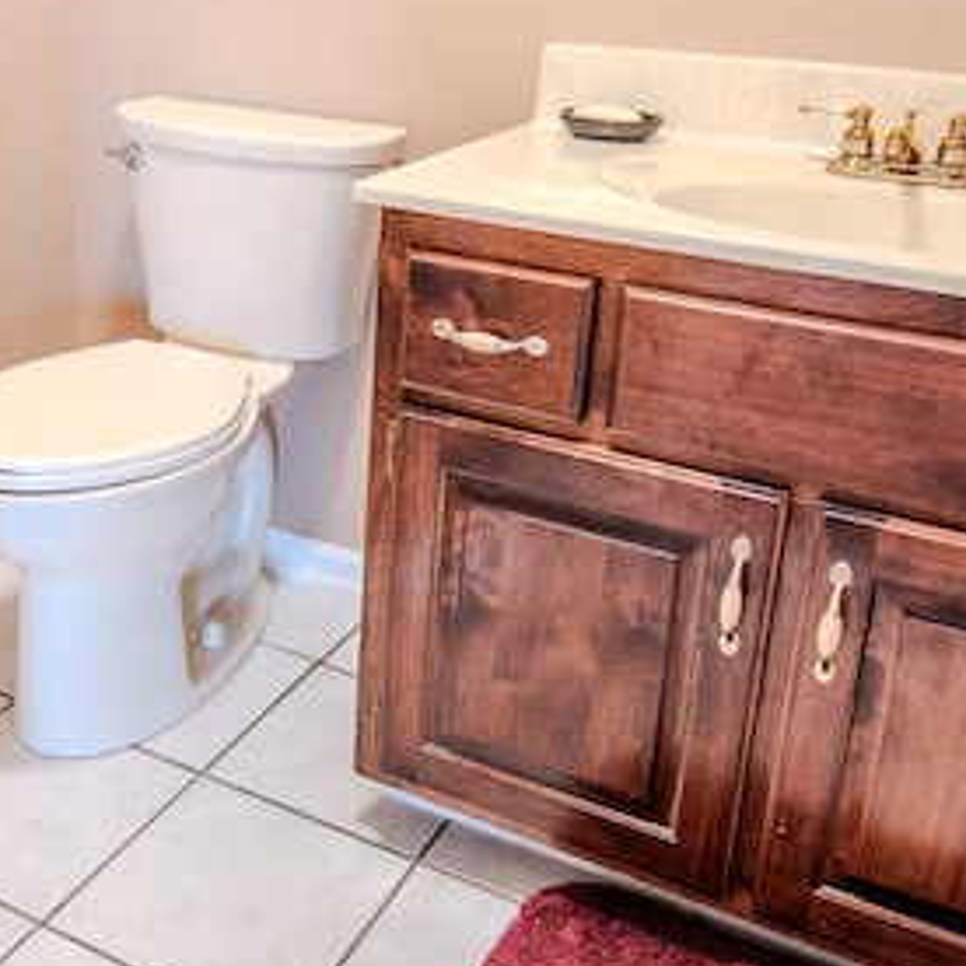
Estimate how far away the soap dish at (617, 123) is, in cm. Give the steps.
Edges: (559, 119), (660, 127)
Actual size ≈ 12.8 cm
Size in the image = √((660 − 559)² + (127 − 119)²) = 101 px
Focal length ≈ 1310 px
Depth = focal length × actual size ÷ size in the image = 1310 × 12.8 ÷ 101 = 166.0 cm
